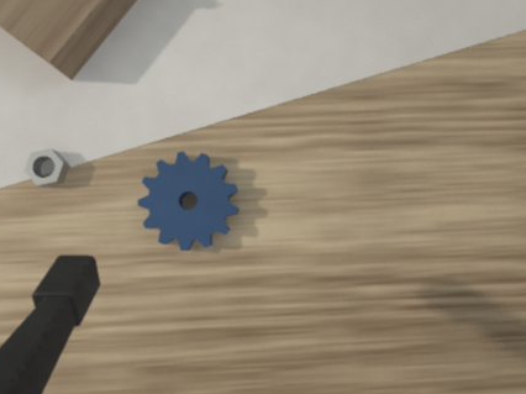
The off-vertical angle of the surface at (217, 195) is 90°.
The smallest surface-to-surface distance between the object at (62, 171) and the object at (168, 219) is 3.1 cm.
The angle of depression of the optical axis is 85°.
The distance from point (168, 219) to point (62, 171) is 4.5 cm.
